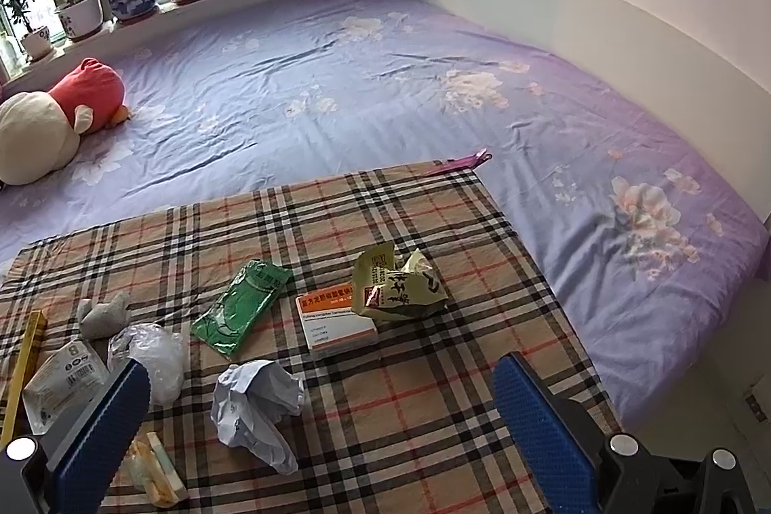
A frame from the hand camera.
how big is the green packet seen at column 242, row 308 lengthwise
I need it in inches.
approx. 3.5 in
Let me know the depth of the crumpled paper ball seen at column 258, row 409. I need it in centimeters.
approx. 23.5 cm
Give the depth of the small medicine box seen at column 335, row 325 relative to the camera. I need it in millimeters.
approx. 296 mm
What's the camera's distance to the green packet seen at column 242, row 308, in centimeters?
approx. 32.6 cm
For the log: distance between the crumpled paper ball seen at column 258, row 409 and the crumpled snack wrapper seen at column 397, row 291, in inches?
approx. 4.8 in
